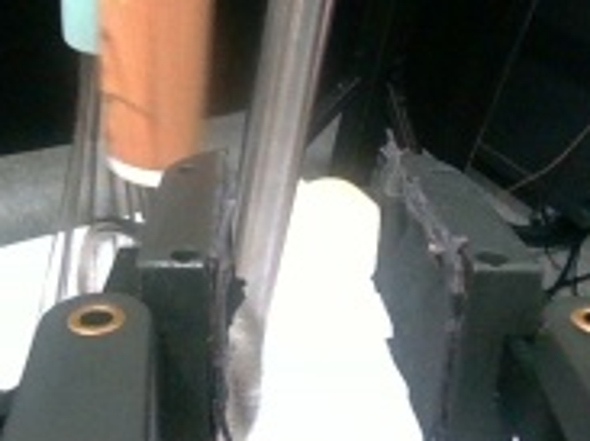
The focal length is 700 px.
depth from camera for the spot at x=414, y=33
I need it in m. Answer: 1.56m
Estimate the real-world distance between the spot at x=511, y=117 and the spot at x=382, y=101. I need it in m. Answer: 0.29m
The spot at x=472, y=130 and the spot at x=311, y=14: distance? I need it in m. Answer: 1.38m
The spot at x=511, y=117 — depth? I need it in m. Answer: 1.63m
